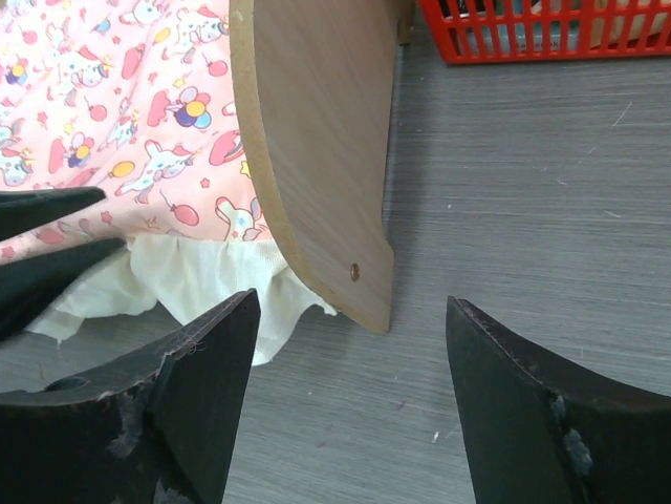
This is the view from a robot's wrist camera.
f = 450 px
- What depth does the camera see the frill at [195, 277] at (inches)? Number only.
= 12.0
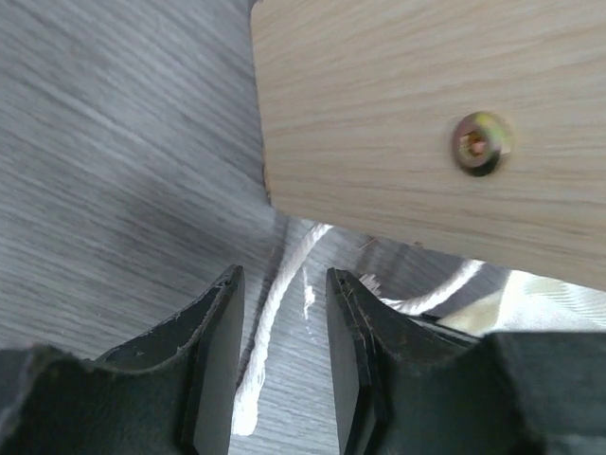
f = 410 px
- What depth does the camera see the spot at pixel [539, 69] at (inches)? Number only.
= 2.6
